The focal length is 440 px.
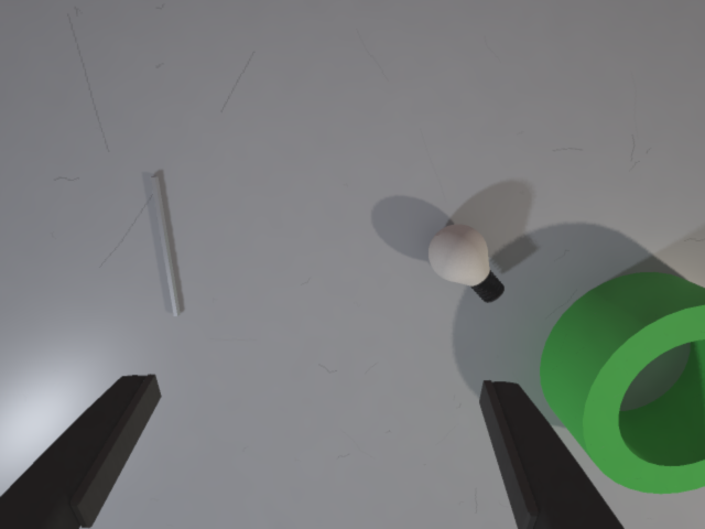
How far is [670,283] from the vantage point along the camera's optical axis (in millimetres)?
237

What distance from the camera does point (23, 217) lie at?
0.227m

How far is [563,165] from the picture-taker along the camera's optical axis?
234 mm

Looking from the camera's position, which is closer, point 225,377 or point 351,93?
point 351,93

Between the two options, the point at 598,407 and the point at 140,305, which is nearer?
the point at 598,407

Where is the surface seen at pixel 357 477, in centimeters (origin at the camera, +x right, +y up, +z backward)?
(0.3, -13.9, -28.8)

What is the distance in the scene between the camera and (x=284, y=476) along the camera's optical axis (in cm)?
28.4

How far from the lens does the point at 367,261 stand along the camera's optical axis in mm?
244

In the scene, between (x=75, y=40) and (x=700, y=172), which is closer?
(x=75, y=40)

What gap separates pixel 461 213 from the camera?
0.239 meters

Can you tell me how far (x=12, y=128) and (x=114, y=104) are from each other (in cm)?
5.1

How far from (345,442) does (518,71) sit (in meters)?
0.234

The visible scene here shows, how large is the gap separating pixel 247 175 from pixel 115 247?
0.265 feet

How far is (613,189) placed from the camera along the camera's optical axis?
0.785 feet

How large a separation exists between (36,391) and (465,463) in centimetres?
26.6

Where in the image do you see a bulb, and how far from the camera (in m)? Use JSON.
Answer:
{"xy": [464, 260], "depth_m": 0.215}

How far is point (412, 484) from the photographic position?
0.292m

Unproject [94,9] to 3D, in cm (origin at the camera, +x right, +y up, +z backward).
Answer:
(-11.8, 11.6, -20.1)
